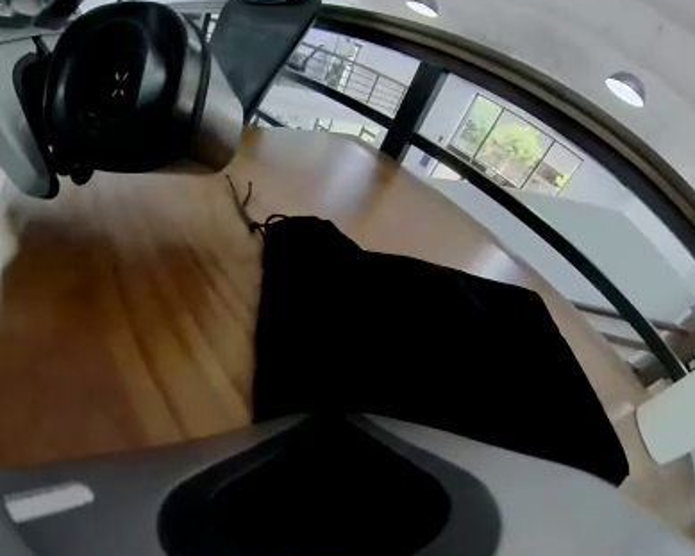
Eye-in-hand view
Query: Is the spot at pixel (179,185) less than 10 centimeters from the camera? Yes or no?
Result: No
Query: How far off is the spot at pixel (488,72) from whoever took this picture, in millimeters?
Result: 424 millimeters, roughly.
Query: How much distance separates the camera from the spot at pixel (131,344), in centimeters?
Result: The spot at pixel (131,344) sits about 11.9 centimeters away.
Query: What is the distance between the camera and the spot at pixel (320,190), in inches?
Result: Roughly 12.7 inches from the viewpoint.
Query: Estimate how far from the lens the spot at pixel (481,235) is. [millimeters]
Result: Roughly 427 millimeters from the viewpoint.
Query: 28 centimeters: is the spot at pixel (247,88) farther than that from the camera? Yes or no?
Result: Yes
